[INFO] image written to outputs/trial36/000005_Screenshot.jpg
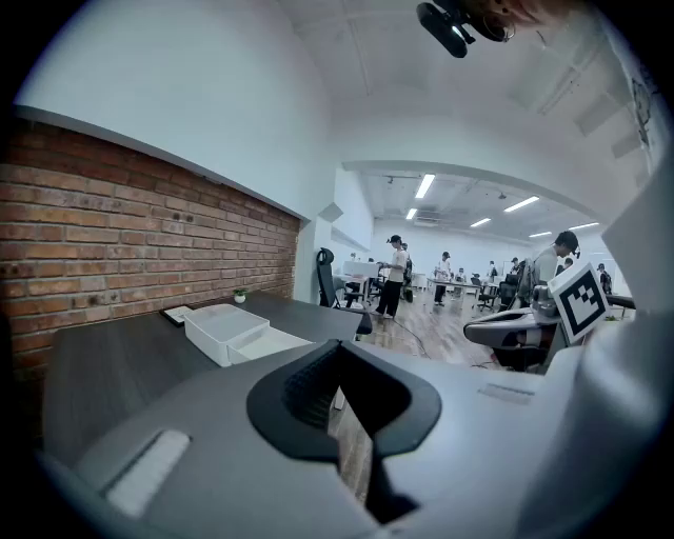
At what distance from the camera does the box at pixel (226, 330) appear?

38.9 centimeters

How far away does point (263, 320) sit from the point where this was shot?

50.7 centimeters

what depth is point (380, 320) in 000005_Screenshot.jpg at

272.1 centimeters

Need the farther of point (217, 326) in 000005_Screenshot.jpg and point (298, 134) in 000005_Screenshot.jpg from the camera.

point (298, 134) in 000005_Screenshot.jpg

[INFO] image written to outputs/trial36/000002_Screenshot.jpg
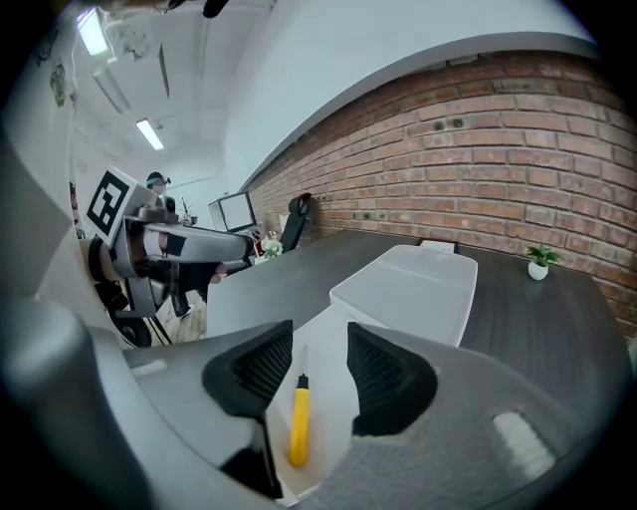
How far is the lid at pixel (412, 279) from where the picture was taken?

23.2 centimeters

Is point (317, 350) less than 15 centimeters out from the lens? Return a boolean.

false

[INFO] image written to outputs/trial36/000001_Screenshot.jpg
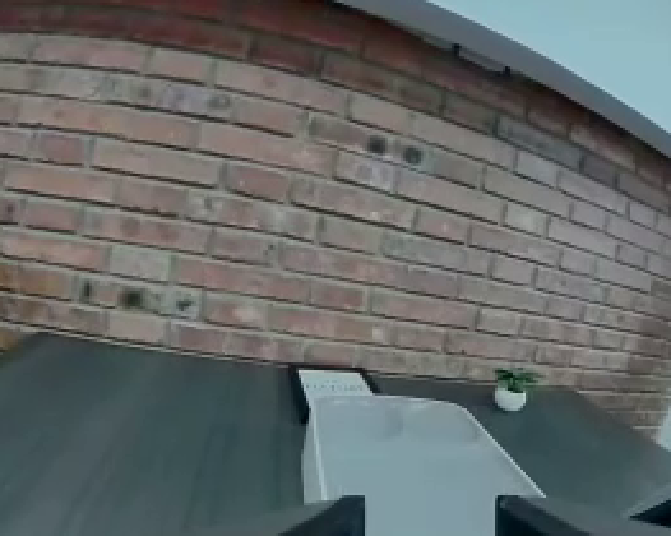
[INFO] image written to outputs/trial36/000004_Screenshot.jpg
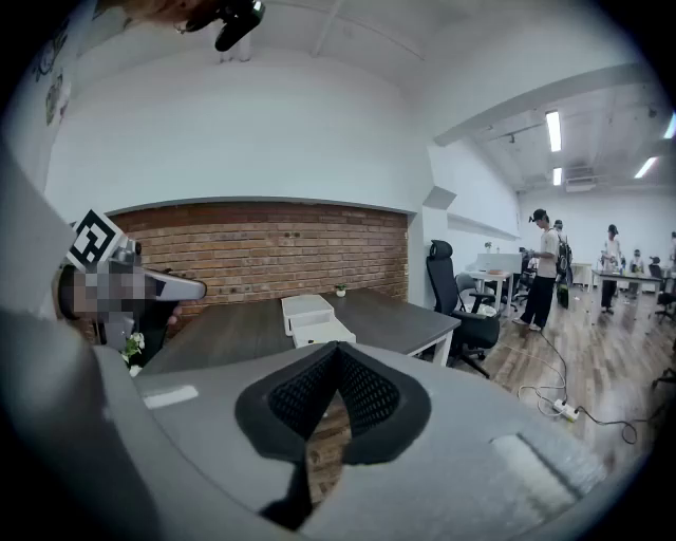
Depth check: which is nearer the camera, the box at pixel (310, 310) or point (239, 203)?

the box at pixel (310, 310)

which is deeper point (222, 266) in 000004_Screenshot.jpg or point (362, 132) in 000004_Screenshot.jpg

point (362, 132) in 000004_Screenshot.jpg

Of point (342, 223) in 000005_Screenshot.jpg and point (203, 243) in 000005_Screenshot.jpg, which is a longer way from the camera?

point (342, 223) in 000005_Screenshot.jpg

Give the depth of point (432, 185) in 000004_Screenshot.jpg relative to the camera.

112.0 centimeters

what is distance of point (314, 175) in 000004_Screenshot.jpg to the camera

95.1 centimeters

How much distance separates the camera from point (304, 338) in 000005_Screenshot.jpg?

57.4 centimeters

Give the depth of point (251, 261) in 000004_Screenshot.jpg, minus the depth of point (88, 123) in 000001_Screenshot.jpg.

33.4 centimeters

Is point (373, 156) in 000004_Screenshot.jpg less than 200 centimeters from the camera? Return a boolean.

true

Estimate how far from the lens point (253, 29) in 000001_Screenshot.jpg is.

64.8 centimeters

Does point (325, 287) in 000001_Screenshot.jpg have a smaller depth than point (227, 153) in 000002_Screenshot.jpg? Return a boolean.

true

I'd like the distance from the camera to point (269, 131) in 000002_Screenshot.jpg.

98.9 centimeters

